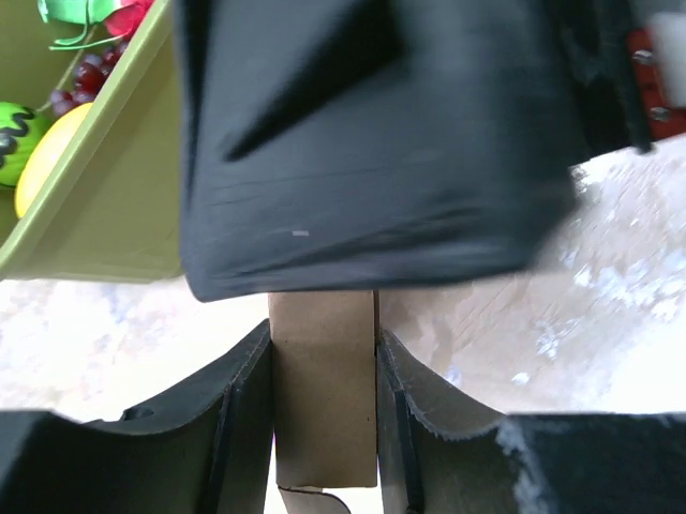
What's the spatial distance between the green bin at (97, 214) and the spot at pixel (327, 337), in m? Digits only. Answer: 0.234
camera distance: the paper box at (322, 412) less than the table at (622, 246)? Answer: Yep.
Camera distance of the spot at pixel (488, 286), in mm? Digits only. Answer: 290
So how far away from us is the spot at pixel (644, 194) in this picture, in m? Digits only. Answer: 0.261
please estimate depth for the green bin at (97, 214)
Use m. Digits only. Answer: 0.276
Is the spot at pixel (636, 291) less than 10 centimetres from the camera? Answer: Nope.
